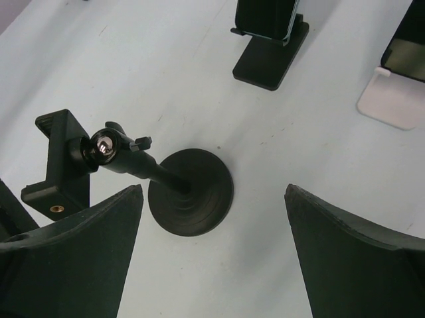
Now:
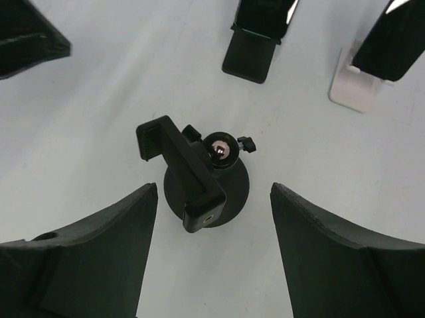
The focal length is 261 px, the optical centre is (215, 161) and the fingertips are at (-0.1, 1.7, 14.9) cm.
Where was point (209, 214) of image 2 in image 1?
[56, 205]
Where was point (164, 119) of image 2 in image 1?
[60, 113]
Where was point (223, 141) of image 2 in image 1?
[108, 136]
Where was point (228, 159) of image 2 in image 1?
[110, 155]
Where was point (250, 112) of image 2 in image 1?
[253, 122]
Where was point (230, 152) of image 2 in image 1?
[112, 147]
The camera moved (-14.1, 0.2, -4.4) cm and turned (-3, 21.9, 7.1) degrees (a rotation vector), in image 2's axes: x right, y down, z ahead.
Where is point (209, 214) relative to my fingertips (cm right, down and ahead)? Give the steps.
Same point in image 1: (56, 205)
Lens distortion: small
With the camera's turn undone = (56, 205) rotated by (3, -21.9, -7.1) degrees = (-120, 241)
Shift in x = -120 − 209 = -329 px
Pixels from centre = -120 − 215 = -335 px
Depth = (focal length × move right − pixels from centre × move ahead) / shift = (261 × (-14.1) − (-335) × (-4.4)) / (-329) = (-3680.1 − 1474) / (-329) = -5154.1 / (-329) = 15.7 cm
Right of the camera = (x − centre x) × depth / focal length = (209 − 215) × 15.7 / 261 = -0.4 cm
Down from the camera = (y − centre y) × depth / focal length = (214 − 161) × 15.7 / 261 = 3.2 cm
From the fingertips = (right, down, depth) − fingertips = (-0.4, 3.2, 15.7) − (-0.1, 1.7, 14.9) = (-0.3, 1.5, 0.8) cm
Would the fingertips close on that exact spot? maybe
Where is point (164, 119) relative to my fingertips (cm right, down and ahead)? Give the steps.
Same point in image 1: (60, 113)
Lens distortion: small
With the camera's turn undone = (60, 113) rotated by (3, -21.9, -7.1) degrees = (-139, 111)
Shift in x = -139 − 164 = -303 px
Pixels from centre = -139 − 215 = -354 px
Depth = (focal length × move right − pixels from centre × move ahead) / shift = (261 × (-14.1) − (-354) × (-4.4)) / (-303) = (-3680.1 − 1557.6) / (-303) = -5237.7 / (-303) = 17.3 cm
Right of the camera = (x − centre x) × depth / focal length = (164 − 215) × 17.3 / 261 = -3.4 cm
Down from the camera = (y − centre y) × depth / focal length = (119 − 161) × 17.3 / 261 = -2.8 cm
From the fingertips = (right, down, depth) − fingertips = (-3.4, -2.8, 17.3) − (-0.1, 1.7, 14.9) = (-3.3, -4.5, 2.4) cm
Would the fingertips close on that exact spot? no
